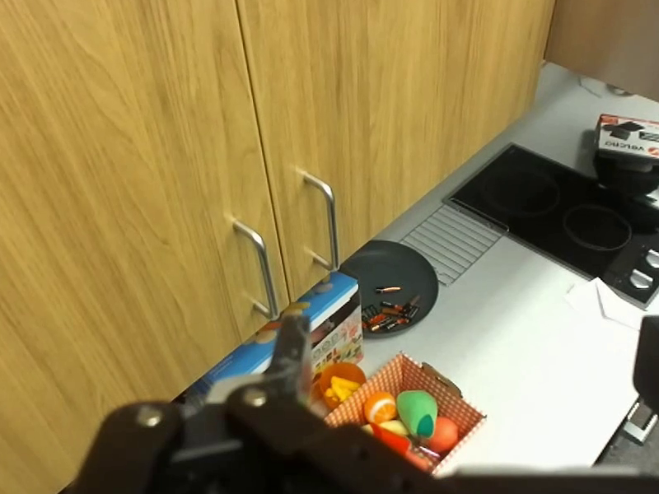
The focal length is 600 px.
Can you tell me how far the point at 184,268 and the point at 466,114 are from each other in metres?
0.379

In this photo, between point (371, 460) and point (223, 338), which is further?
point (223, 338)

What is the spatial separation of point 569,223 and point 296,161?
100.9 centimetres

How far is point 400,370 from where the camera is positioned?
3.452 feet

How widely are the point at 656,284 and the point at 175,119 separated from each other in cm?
111.6

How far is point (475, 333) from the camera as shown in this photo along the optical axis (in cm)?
115.2

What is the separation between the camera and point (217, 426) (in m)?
0.114

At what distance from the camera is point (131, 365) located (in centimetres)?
49.6

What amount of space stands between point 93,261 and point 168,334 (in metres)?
0.113

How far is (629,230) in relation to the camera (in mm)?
1315

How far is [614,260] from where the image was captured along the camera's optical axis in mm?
1256

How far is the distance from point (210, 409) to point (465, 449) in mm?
955

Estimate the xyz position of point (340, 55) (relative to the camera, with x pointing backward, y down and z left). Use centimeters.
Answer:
(-48.8, -15.3, -0.9)

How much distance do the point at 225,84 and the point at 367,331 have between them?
802 millimetres

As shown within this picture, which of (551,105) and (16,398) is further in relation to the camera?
(551,105)

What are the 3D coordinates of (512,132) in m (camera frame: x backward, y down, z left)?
(-1.595, -0.303, -0.488)

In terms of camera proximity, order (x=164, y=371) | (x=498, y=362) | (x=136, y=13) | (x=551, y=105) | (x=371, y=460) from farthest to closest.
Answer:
(x=551, y=105)
(x=498, y=362)
(x=164, y=371)
(x=136, y=13)
(x=371, y=460)

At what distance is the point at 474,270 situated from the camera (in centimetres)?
127.0

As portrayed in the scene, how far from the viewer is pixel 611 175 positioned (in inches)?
54.68

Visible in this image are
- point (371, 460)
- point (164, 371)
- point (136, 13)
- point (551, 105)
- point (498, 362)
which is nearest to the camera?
point (371, 460)

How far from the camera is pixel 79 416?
0.484m

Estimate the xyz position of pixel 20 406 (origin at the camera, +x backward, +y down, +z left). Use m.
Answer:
(-0.438, 0.114, 0.220)

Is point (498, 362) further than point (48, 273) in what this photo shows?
Yes
